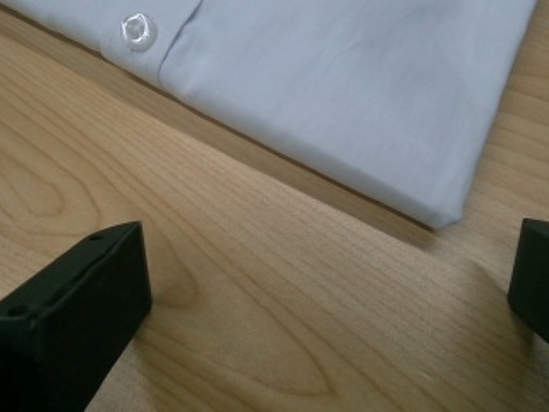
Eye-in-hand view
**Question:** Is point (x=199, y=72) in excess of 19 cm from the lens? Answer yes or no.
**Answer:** no

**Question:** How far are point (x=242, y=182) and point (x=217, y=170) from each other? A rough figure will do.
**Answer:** 1 cm

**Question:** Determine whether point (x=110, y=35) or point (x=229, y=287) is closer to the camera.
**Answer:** point (x=229, y=287)

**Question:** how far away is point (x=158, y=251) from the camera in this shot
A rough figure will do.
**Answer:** 11 cm

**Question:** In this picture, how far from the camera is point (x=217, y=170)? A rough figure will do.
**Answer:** 12 cm

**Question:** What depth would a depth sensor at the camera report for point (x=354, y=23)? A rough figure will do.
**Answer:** 12 cm

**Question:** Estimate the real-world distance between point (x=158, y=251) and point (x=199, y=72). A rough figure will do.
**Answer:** 5 cm

